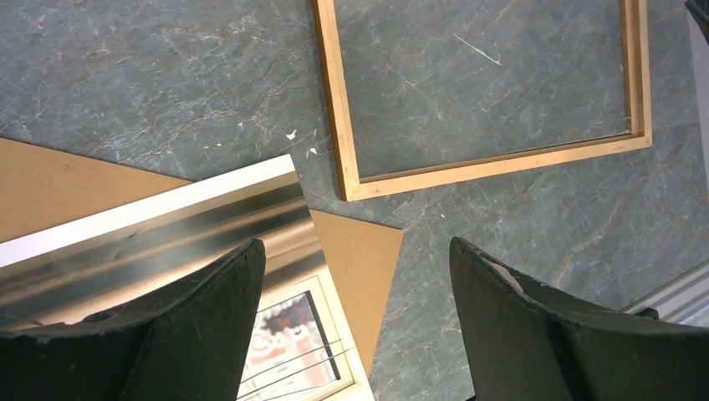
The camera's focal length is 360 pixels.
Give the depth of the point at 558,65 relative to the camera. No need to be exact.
about 442 mm
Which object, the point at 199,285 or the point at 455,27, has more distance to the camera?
the point at 455,27
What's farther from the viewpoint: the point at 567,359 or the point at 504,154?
the point at 504,154
